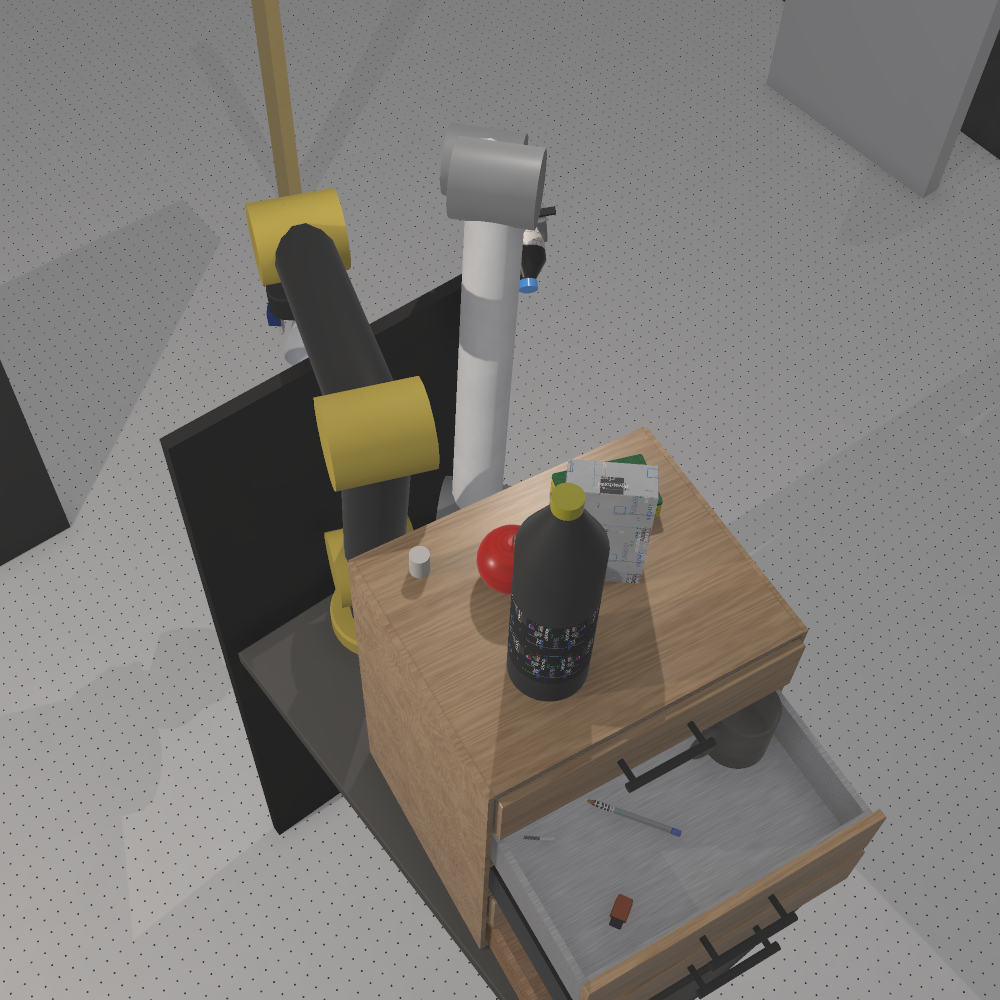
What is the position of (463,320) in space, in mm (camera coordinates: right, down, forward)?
(-47, -230, 1718)

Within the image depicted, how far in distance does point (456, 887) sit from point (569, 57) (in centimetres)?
296.4

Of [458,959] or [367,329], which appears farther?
[458,959]

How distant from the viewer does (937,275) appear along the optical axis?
3.549 metres

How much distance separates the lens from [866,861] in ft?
8.598

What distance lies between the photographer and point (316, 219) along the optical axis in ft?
5.708

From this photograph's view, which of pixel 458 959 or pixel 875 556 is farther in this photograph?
pixel 875 556

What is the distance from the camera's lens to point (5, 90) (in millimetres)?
3870

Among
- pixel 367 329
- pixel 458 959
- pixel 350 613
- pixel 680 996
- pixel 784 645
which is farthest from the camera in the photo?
pixel 458 959

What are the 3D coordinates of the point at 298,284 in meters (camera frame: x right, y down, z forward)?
(-0.250, -0.267, 1.659)

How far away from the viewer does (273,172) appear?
3.704 m

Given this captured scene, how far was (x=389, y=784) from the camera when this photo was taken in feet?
6.119

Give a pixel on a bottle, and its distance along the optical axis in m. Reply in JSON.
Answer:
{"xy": [556, 596], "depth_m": 1.226}

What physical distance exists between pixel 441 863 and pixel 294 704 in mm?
346

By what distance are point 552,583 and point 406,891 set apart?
152.5 centimetres

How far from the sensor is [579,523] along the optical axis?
1.186 metres

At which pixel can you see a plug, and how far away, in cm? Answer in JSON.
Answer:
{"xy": [620, 911], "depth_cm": 146.4}

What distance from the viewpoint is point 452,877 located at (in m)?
1.712

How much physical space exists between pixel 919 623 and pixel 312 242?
179.2 centimetres
